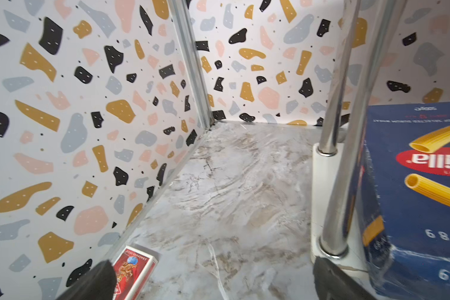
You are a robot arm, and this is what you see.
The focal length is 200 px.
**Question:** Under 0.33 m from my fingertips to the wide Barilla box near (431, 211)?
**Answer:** yes

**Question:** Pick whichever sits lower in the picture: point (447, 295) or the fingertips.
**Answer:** point (447, 295)

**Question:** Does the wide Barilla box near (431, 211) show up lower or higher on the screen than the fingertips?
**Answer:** higher

